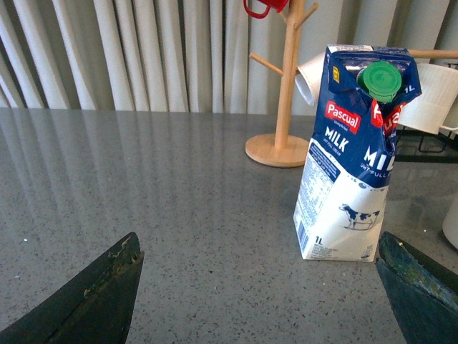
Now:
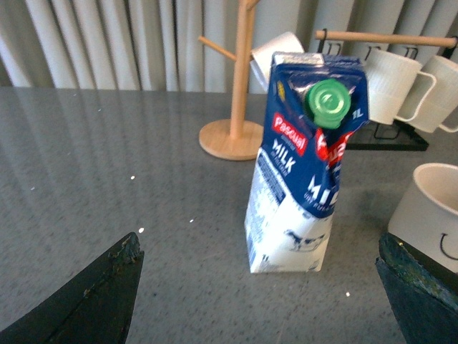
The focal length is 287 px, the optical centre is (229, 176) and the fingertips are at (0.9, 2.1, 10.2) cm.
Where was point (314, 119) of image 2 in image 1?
[369, 93]
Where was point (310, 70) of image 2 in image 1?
[362, 56]
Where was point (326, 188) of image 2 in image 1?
[383, 153]
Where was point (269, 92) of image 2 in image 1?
[321, 85]
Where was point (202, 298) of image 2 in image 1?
[256, 277]
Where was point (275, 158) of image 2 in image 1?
[327, 143]
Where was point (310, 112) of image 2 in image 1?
[365, 87]
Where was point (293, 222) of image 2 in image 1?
[349, 194]
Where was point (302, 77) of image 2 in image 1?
[355, 61]
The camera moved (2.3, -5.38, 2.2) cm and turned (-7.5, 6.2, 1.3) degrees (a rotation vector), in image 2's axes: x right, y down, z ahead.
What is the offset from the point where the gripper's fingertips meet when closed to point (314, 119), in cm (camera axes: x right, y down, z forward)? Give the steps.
Same point in image 1: (369, 93)
Lens distortion: small
Without the rotation = (369, 93) rotated by (7.5, -6.2, -1.3) degrees = (336, 52)
Parallax in y = 52 - 119 = -67 px
Pixels from centre = 52 - 176 = -124 px
Depth = (focal length * move down - pixels from centre * move ahead) / parallax = (287 * (-5.38) - (-124) * 2.2) / (-67) = (-1544.06 - (-272.8)) / (-67) = -1271.26 / (-67) = 19.0 cm
Right of the camera = (x - centre x) * depth / focal length = (314 - 229) * 19.0 / 287 = 5.6 cm
Down from the camera = (y - centre y) * depth / focal length = (119 - 176) * 19.0 / 287 = -3.8 cm
Offset = (right, down, depth) - fingertips = (5.6, -3.8, 19.0) - (0.9, 2.1, 10.2) = (4.7, -5.9, 8.8) cm
Between the fingers? no
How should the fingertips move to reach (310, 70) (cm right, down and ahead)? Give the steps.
Same point in image 1: (362, 56)
Lens distortion: small
Without the rotation = (362, 56) rotated by (7.5, -6.2, -1.3) degrees = (330, 13)
Parallax in y = 13 - 70 = -57 px
Pixels from centre = 13 - 176 = -163 px
Depth = (focal length * move down - pixels from centre * move ahead) / parallax = (287 * (-5.38) - (-163) * 2.2) / (-57) = (-1544.06 - (-358.6)) / (-57) = -1185.46 / (-57) = 20.8 cm
Right of the camera = (x - centre x) * depth / focal length = (310 - 229) * 20.8 / 287 = 5.9 cm
Down from the camera = (y - centre y) * depth / focal length = (70 - 176) * 20.8 / 287 = -7.7 cm
Offset = (right, down, depth) - fingertips = (5.9, -7.7, 20.8) - (0.9, 2.1, 10.2) = (5.0, -9.8, 10.6) cm
Between the fingers? no
